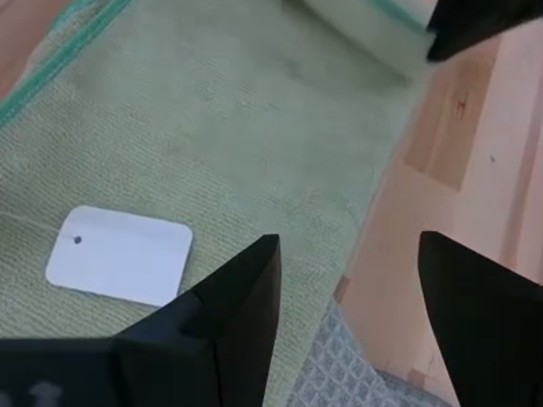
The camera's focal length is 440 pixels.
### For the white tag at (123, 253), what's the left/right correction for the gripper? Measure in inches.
3.5 inches left.

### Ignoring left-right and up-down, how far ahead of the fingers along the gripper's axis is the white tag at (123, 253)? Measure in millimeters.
66 millimeters.

